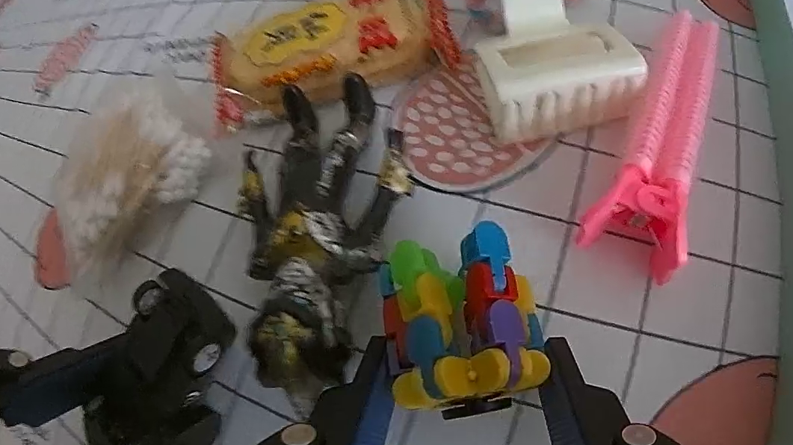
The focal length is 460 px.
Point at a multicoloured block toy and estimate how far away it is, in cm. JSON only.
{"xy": [464, 337], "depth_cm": 10.4}
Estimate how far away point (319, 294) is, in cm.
11.4
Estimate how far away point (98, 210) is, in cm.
13.2
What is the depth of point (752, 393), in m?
0.119
